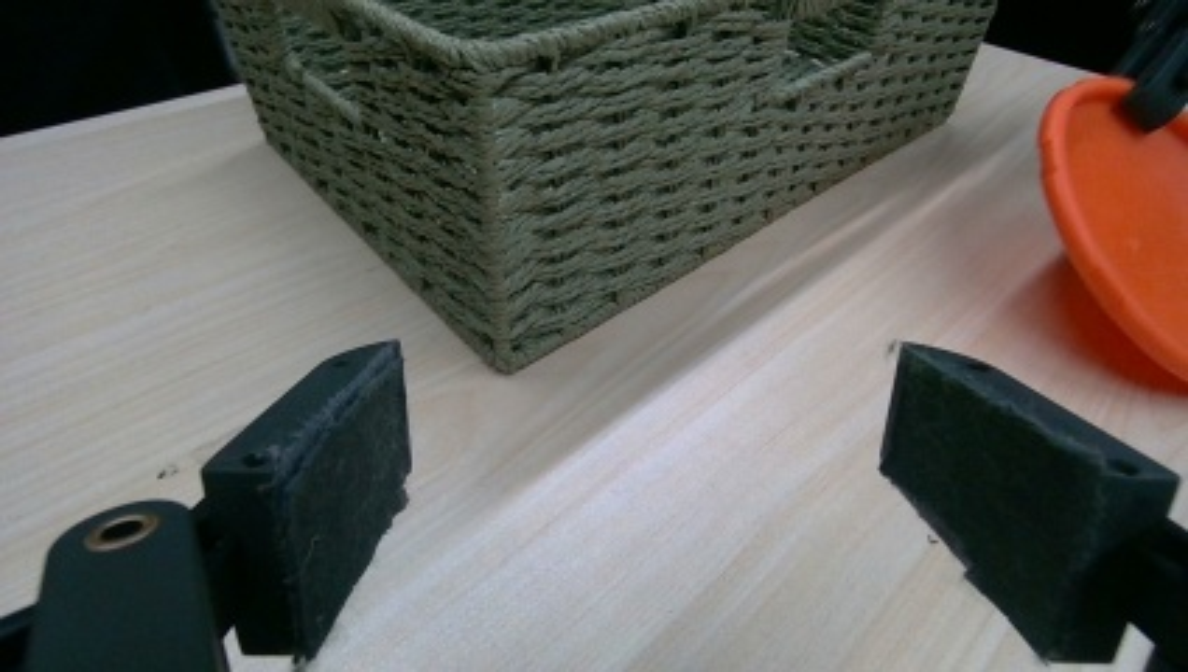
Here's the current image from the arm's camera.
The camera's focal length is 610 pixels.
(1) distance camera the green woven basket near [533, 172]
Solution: 19.6 centimeters.
